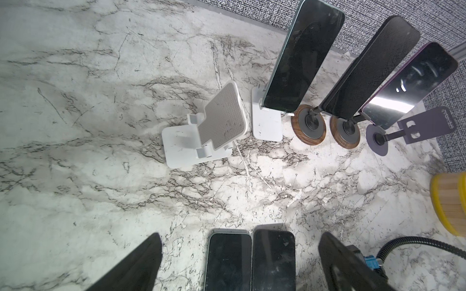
If this photo were placed immediately to the left of another photo, would the dark phone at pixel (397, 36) be closer to the join than to this photo's outer edge?
Yes.
If the dark phone were knocked straight sideways toward the farther of the photo's left and right edges, which edge would it head for, left or right?
Left.
